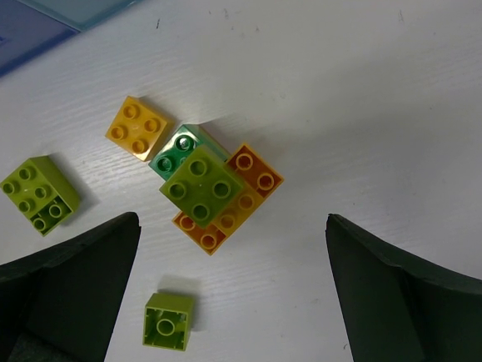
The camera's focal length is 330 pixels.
If a grasp were aimed at the exact centre of this view, on which side of the gripper would the lime brick @ (37,188) be, left or right? Return JSON.
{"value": "left"}

If an object at the centre and the lime brick @ (37,188) were listed from left to right, would the lime brick @ (37,188) be listed after or before the centre object? Return JSON.
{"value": "before"}

